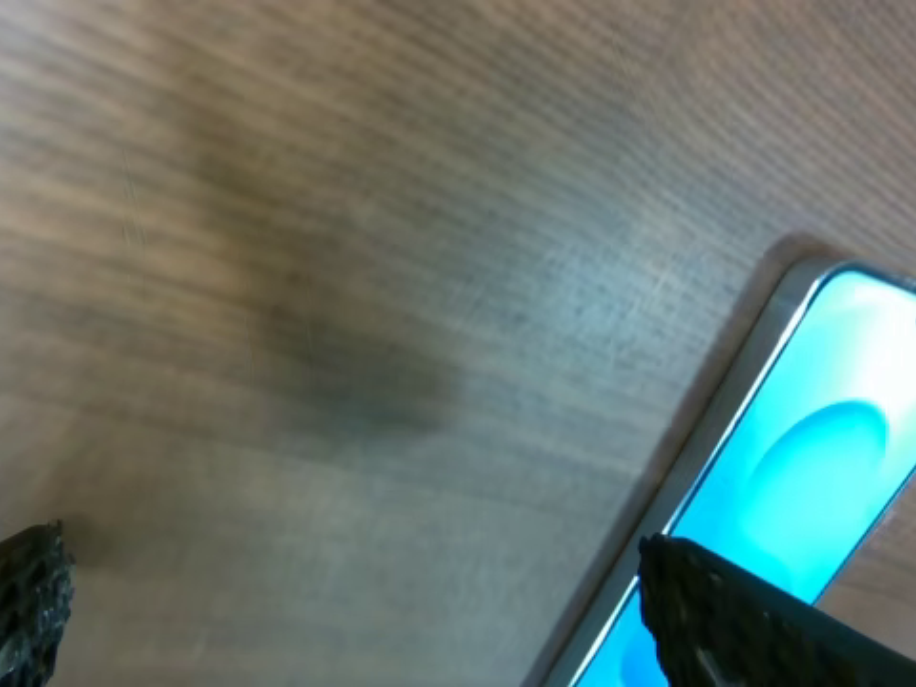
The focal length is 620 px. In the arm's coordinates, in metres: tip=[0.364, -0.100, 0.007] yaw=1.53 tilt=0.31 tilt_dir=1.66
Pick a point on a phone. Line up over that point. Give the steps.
Phone: pixel (848, 388)
Spot straight below the gripper: (328, 487)
Error right in the picture ≈ 0.116 m
Error up in the picture ≈ 0.008 m
Picture right, in the arm's axes = (cos(yaw), sin(yaw)) = (cos(1.53), sin(1.53)) = (0.041, 0.999)
Picture up, in the arm's axes = (-sin(yaw), cos(yaw)) = (-0.999, 0.041)
Move = error right · picture right + error up · picture up = 0.116 · (0.041, 0.999) + 0.008 · (-0.999, 0.041) = (-0.003, 0.116) m
Target = tip + move = (0.364, -0.100) + (-0.003, 0.116) = (0.361, 0.016) m
Distance to move = √((-0.003)² + 0.116²) = 0.116 m
Lined up already (within 0.02 m)? 0.116 ≥ 0.02, so no
